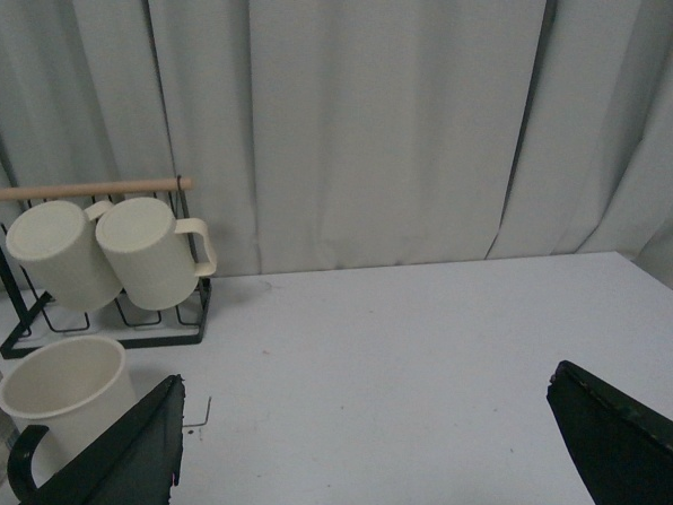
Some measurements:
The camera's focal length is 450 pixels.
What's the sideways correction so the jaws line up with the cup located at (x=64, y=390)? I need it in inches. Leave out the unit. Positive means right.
-9.1
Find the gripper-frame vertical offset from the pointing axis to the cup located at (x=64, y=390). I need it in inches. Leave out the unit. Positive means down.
8.6
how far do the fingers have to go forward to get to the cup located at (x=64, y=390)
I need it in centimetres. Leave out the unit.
21.8
